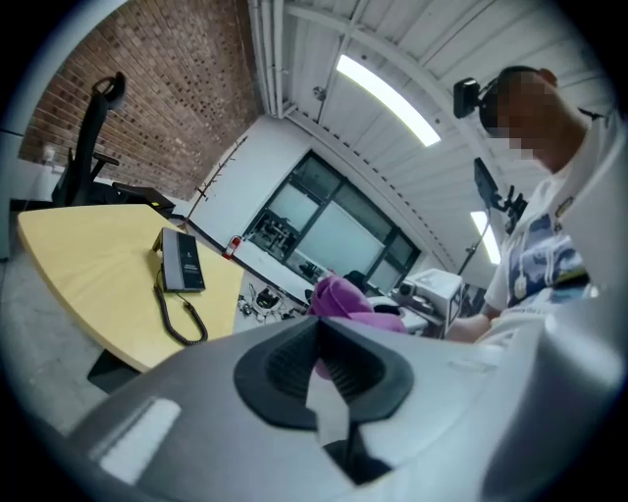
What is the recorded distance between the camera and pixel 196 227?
7.042ft

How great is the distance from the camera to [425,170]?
61.41 inches

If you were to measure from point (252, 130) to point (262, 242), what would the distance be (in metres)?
2.025

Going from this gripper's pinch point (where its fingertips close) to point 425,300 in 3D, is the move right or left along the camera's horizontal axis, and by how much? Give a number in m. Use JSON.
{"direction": "right", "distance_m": 0.145}

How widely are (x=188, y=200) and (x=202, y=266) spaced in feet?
7.911

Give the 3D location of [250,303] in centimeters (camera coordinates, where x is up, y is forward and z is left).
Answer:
(-66.5, 162.5, 76.4)

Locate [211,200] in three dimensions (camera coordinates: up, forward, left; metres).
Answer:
(0.796, 2.140, 1.739)

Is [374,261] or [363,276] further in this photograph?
[374,261]

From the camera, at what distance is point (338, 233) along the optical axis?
9.155ft

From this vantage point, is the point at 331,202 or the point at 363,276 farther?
the point at 331,202

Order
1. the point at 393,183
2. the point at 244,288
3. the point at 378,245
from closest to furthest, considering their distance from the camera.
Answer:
the point at 244,288 → the point at 393,183 → the point at 378,245

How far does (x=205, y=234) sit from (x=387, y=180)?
10.776 ft

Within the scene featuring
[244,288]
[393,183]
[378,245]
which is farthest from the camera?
[378,245]

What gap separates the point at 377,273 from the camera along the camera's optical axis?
3.016 meters

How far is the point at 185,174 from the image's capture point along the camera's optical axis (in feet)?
5.121

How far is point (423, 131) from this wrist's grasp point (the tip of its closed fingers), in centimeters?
162.6

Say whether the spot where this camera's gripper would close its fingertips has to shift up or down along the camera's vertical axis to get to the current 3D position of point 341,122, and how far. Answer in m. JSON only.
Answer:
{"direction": "up", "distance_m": 1.881}

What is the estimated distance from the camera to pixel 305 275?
278.3 centimetres

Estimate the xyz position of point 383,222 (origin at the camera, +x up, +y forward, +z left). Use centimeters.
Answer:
(54.3, 294.3, -143.6)

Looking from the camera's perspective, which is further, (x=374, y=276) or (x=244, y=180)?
(x=374, y=276)

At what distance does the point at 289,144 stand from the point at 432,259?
3863 millimetres

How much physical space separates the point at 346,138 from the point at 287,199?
143.1 centimetres

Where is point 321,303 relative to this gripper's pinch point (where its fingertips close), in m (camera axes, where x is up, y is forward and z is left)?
(0.001, 0.024, 0.002)

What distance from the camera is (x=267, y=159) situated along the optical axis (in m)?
2.216

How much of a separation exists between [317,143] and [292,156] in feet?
1.625

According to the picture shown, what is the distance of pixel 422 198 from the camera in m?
2.056

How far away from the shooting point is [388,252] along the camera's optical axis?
299.8cm
